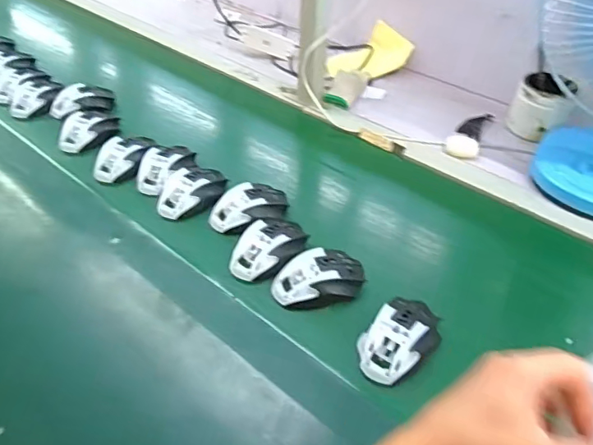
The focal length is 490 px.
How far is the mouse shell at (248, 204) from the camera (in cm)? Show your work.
Endpoints: (208, 220), (286, 195)
Actual size ≈ 11.7 cm
Size in pixels = √((286 - 208)² + (220 - 195)²) = 82 px
Depth = focal length × actual size / size in pixels = 490 × 11.7 / 82 = 69.9 cm
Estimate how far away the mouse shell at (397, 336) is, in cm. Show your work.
Endpoints: (362, 373), (429, 308)
Actual size ≈ 10.3 cm
Size in pixels = √((429 - 362)² + (373 - 308)²) = 93 px
Depth = focal length × actual size / size in pixels = 490 × 10.3 / 93 = 54.3 cm
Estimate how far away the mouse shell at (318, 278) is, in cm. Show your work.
Endpoints: (270, 289), (363, 267)
Actual size ≈ 11.8 cm
Size in pixels = √((363 - 270)² + (289 - 267)²) = 96 px
Depth = focal length × actual size / size in pixels = 490 × 11.8 / 96 = 60.2 cm
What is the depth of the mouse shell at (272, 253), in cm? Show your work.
Endpoints: (231, 275), (294, 222)
Actual size ≈ 10.7 cm
Size in pixels = √((294 - 231)² + (275 - 222)²) = 82 px
Depth = focal length × actual size / size in pixels = 490 × 10.7 / 82 = 63.9 cm
